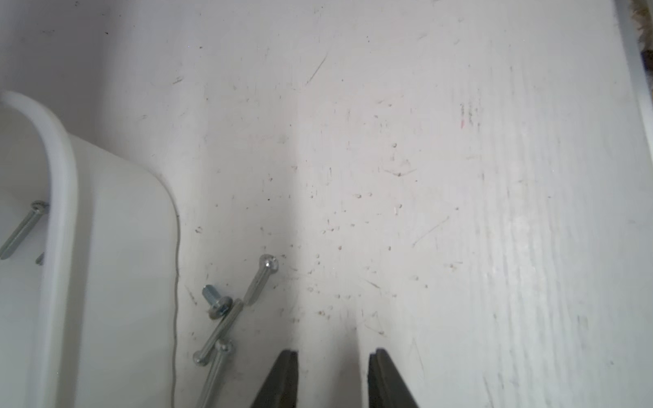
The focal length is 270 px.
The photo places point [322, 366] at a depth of 124 mm.
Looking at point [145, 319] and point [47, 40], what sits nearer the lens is point [145, 319].
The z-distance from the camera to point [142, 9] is 195 mm.
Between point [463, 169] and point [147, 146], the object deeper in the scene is point [147, 146].
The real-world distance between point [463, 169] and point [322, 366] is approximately 106 mm.
